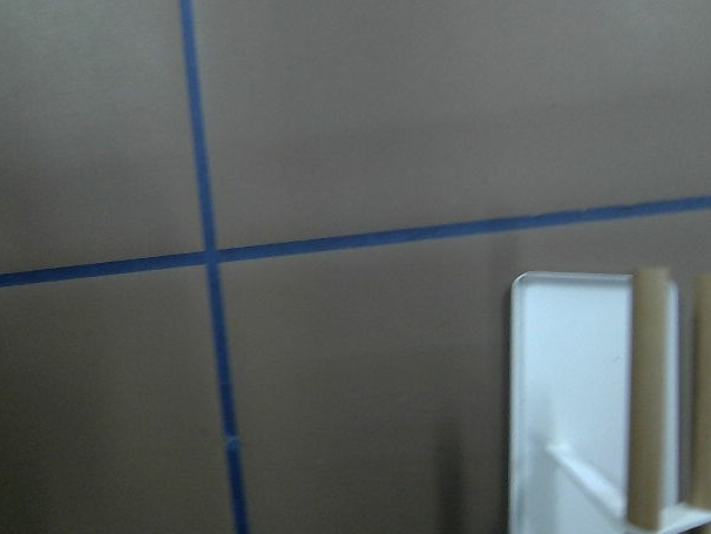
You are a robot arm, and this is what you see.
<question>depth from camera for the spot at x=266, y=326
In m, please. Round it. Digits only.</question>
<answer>0.39</answer>
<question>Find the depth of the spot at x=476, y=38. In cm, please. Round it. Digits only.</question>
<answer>39</answer>
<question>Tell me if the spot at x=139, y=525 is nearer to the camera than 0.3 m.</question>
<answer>no</answer>
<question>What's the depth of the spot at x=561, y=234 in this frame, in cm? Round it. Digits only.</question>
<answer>38</answer>
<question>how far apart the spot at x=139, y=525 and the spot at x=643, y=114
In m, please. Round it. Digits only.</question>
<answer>0.46</answer>
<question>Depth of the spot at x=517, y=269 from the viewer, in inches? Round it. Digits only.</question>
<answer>15</answer>
